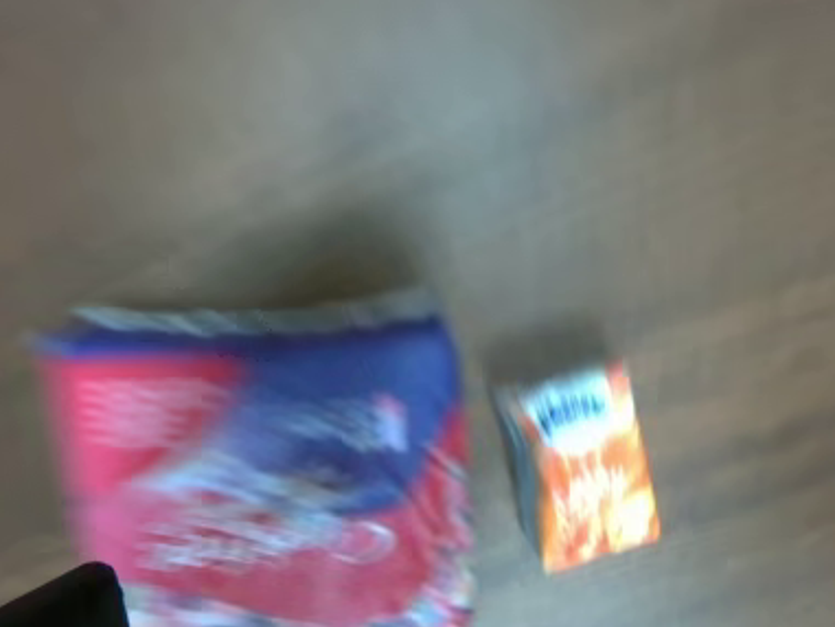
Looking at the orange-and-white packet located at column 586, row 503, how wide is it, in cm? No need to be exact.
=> 5 cm
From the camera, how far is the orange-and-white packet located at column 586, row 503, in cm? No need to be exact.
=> 27 cm
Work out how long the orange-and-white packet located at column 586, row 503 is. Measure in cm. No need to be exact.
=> 7 cm
